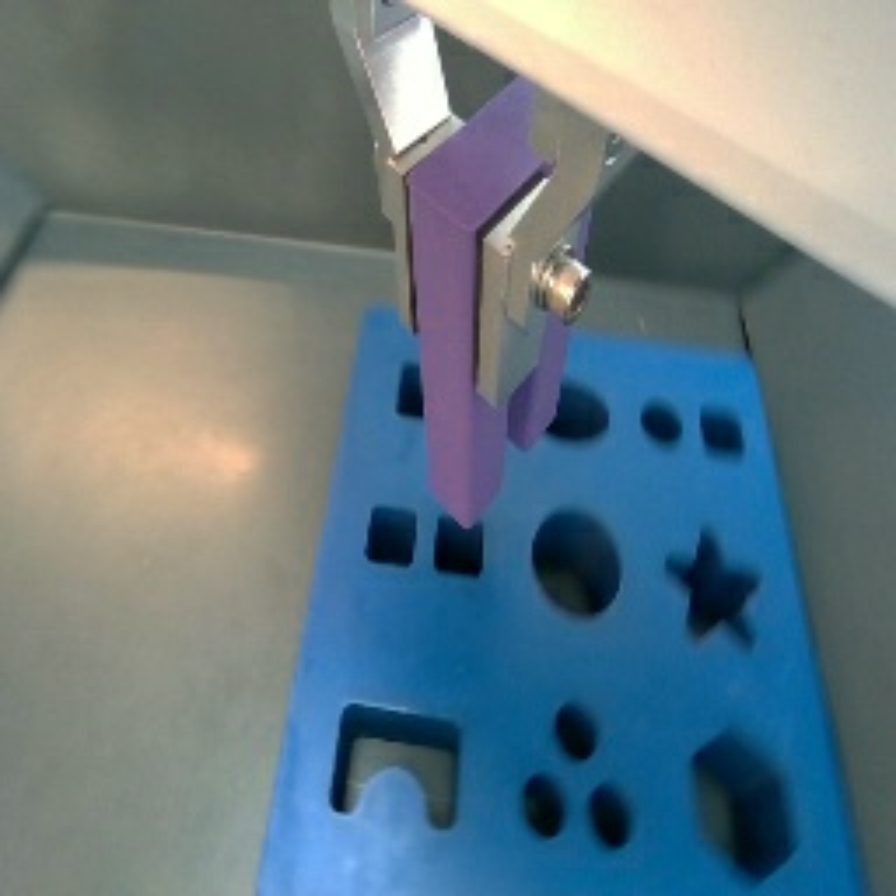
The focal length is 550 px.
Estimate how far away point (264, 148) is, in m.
0.376
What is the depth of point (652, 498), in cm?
27.7
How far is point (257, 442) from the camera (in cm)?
34.2
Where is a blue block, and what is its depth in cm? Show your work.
Position in the image: (607, 684)
Opposite edges: (313, 603), (799, 603)
Apparent size = 799 − 313 = 486 px
Physical size ≈ 22.8 cm
Depth = focal length × physical size / apparent size = 550 × 22.8 / 486 = 25.8 cm
